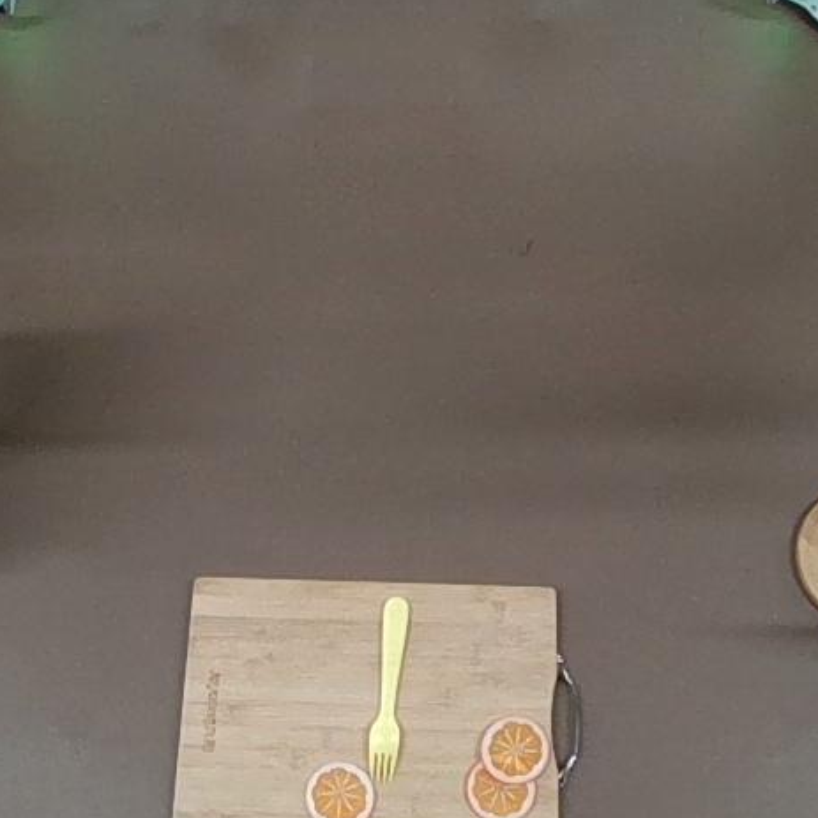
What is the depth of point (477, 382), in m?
1.144
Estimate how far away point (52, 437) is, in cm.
113.3
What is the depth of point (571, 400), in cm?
113.4
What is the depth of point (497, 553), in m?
1.082
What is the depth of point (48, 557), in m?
1.089
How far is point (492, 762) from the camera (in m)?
0.997
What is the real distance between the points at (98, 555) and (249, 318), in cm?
27.6
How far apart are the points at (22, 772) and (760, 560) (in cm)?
69.2
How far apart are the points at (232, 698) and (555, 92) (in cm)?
71.2
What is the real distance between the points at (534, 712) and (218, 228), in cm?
57.7
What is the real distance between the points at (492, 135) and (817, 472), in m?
0.477
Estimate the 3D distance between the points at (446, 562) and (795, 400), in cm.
37.6
